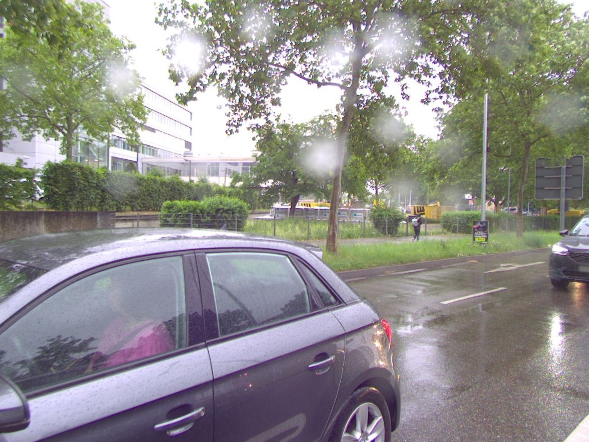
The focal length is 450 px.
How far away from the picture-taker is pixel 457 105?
24.9 metres

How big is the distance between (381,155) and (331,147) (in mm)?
2358

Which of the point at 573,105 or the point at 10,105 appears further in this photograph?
the point at 10,105

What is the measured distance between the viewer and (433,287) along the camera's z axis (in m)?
9.77

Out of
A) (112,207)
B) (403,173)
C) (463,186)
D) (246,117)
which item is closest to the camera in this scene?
(246,117)

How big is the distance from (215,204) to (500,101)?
675 inches

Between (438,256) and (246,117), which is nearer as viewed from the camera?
(246,117)

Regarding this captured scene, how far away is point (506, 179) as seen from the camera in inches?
2126

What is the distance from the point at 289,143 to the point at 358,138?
18.5 meters

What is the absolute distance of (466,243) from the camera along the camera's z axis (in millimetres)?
19126

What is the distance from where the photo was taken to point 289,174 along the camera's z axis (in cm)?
3293

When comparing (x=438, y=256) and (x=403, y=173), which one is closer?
(x=438, y=256)

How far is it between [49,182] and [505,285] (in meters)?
15.5

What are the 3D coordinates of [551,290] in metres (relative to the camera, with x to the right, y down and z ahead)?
(5.15, 1.34, 9.76)

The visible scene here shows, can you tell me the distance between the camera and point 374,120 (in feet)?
59.3

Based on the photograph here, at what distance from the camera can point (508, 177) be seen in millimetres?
46907

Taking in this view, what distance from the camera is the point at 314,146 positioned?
3421 centimetres

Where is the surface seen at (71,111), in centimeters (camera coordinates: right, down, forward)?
(-1330, -631, 2567)

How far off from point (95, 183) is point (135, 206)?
404cm

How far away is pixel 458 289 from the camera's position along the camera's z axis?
9632mm

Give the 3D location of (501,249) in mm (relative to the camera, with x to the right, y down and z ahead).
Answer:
(7997, 1054, 18602)

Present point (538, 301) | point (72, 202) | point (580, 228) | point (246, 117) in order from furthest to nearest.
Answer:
point (72, 202) → point (246, 117) → point (580, 228) → point (538, 301)

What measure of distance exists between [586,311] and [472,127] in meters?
16.5
